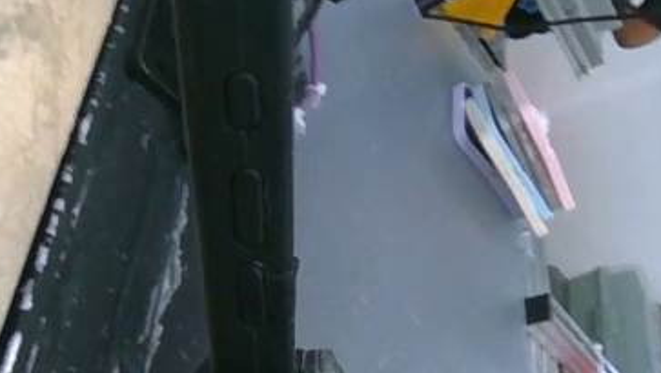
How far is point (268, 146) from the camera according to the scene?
9.6 centimetres

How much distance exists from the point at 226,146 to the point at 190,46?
0.044 ft

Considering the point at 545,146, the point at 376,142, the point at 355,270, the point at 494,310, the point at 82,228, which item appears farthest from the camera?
the point at 545,146

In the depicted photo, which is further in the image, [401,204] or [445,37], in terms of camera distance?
[445,37]

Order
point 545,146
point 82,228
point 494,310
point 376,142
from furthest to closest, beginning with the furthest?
1. point 545,146
2. point 494,310
3. point 376,142
4. point 82,228

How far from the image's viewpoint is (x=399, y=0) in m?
0.741

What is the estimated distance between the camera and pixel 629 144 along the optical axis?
2934 millimetres

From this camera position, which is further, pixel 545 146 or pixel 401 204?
pixel 545 146

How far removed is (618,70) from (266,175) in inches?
129.40

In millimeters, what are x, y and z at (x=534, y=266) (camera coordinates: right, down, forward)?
(216, 86, 831)

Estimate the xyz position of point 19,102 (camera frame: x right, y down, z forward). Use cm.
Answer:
(-13.0, -3.5, 32.5)

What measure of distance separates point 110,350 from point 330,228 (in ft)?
0.676

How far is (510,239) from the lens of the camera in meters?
0.798

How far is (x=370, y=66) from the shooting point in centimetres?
63.3

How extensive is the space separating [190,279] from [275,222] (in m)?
0.276

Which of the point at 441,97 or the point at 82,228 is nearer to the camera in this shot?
the point at 82,228

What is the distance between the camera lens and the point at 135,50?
0.390 m

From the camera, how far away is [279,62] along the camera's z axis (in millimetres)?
91

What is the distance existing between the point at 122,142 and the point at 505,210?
52.4 centimetres

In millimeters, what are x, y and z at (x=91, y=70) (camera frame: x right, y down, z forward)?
(-112, -54, 370)

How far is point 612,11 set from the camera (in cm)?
129.2

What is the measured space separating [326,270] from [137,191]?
0.501 feet

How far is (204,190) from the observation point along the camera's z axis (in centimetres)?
9.9
